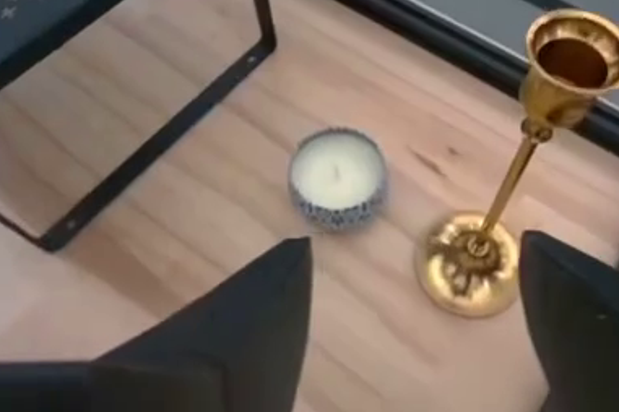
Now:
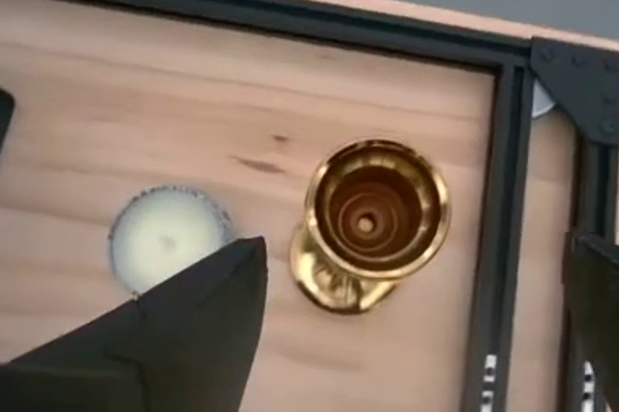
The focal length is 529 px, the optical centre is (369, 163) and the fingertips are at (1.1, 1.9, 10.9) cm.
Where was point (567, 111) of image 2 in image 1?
out of view
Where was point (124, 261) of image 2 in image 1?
[299, 176]
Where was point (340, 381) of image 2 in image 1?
[417, 365]
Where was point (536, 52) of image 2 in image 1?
out of view
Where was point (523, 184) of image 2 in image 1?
out of view
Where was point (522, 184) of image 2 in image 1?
out of view
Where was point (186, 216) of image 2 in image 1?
[357, 161]
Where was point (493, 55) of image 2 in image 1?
out of view
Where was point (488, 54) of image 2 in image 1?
out of view
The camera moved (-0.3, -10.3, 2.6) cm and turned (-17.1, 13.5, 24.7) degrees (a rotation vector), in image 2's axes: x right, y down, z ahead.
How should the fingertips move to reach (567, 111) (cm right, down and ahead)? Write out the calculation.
Match in image 1: out of view, so can't triangulate
Estimated depth ≈ 31.2 cm
Right of the camera = (x - centre x) * depth / focal length = (567 - 369) * 31.2 / 529 = 11.7 cm
Down from the camera = (y - centre y) * depth / focal length = (111 - 163) * 31.2 / 529 = -3.1 cm
Offset = (right, down, depth) - fingertips = (11.7, -3.1, 31.2) - (1.1, 1.9, 10.9) = (10.6, -5.0, 20.3) cm
Would closing now pinch that exact spot? no
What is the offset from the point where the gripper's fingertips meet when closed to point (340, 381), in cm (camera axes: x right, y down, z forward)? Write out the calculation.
Match in image 1: (417, 365)
Lens distortion: small
With the camera's turn undone = (417, 365) rotated by (17.1, -13.5, -24.7) degrees = (338, 192)
Parallax in y = 192 - 381 = -189 px
Pixels from centre = 192 - 163 = 29 px
Depth = (focal length * move down - pixels from centre * move ahead) / parallax = (529 * (-10.3) - 29 * 2.6) / (-189) = (-5448.7 - 75.4) / (-189) = -5524.1 / (-189) = 29.2 cm
Right of the camera = (x - centre x) * depth / focal length = (340 - 369) * 29.2 / 529 = -1.6 cm
Down from the camera = (y - centre y) * depth / focal length = (381 - 163) * 29.2 / 529 = 12.0 cm
Offset = (right, down, depth) - fingertips = (-1.6, 12.0, 29.2) - (1.1, 1.9, 10.9) = (-2.7, 10.1, 18.3) cm
Would closing now pinch that exact spot? no
